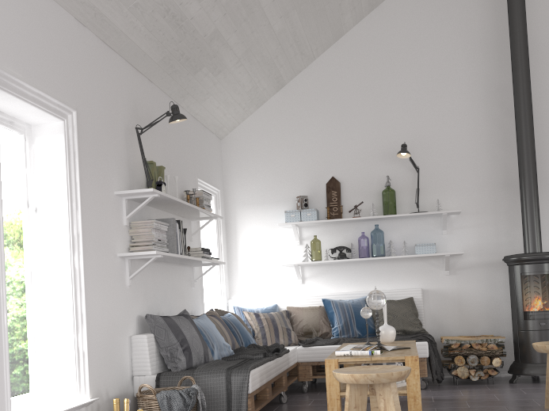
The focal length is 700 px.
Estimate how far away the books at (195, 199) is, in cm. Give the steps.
Opposite edges: (186, 198), (210, 202)
True size ≈ 21.8 cm
Size in the image = √((210 − 186)² + (202 − 198)²) = 24 px
Depth = focal length × true size / size in the image = 700 × 21.8 / 24 = 635.8 cm
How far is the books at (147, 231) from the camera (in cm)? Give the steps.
Opposite edges: (128, 231), (166, 232)
True size ≈ 26.9 cm
Size in the image = √((166 − 128)² + (232 − 231)²) = 38 px
Depth = focal length × true size / size in the image = 700 × 26.9 / 38 = 495.5 cm
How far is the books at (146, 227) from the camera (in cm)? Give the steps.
Opposite edges: (131, 225), (168, 227)
True size ≈ 25.9 cm
Size in the image = √((168 − 131)² + (227 − 225)²) = 37 px
Depth = focal length × true size / size in the image = 700 × 25.9 / 37 = 490.0 cm
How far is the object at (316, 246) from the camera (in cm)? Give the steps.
Opposite edges: (315, 235), (317, 261)
True size ≈ 26.9 cm
Size in the image = √((317 − 315)² + (261 − 235)²) = 26 px
Depth = focal length × true size / size in the image = 700 × 26.9 / 26 = 724.2 cm
